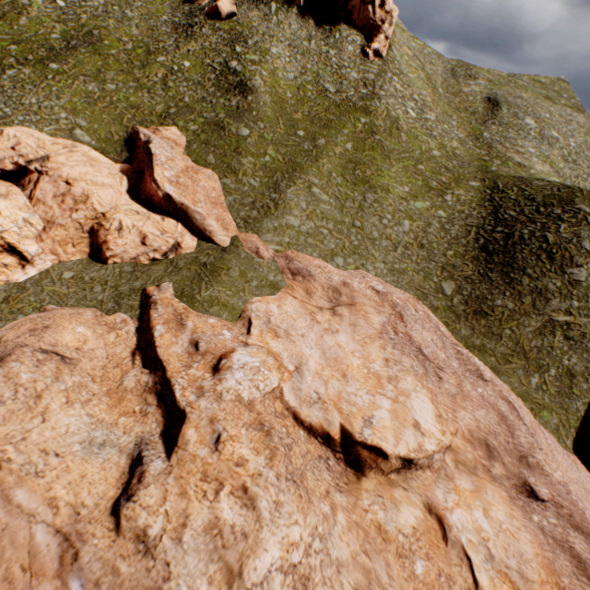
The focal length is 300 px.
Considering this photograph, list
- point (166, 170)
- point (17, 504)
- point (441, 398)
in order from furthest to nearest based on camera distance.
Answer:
point (166, 170), point (441, 398), point (17, 504)

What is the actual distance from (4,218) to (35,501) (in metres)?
20.3

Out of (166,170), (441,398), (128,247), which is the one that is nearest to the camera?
(441,398)

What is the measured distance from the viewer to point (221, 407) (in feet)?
49.9

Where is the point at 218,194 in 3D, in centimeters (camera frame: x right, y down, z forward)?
(-718, -953, 2786)

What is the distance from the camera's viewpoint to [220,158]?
30891mm

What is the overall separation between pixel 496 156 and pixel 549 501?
1606 inches

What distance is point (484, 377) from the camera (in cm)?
2144

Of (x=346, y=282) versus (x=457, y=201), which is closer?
(x=346, y=282)

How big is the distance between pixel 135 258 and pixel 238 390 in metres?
15.0

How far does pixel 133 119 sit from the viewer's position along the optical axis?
32.8 m

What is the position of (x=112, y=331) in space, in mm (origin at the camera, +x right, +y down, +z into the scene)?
(-12222, 2432, 19703)

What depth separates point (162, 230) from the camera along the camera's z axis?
80.8ft

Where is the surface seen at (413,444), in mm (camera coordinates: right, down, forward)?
(6870, 8688, 17109)

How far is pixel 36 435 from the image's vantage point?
1278 cm

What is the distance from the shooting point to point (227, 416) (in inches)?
592

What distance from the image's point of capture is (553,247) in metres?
26.6

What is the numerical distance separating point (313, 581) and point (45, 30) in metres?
60.6

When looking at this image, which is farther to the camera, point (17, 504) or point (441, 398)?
point (441, 398)

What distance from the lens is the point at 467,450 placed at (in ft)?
59.3

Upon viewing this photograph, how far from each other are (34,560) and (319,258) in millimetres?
23121

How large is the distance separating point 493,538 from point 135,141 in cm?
4156

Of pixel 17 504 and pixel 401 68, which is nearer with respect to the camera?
pixel 17 504
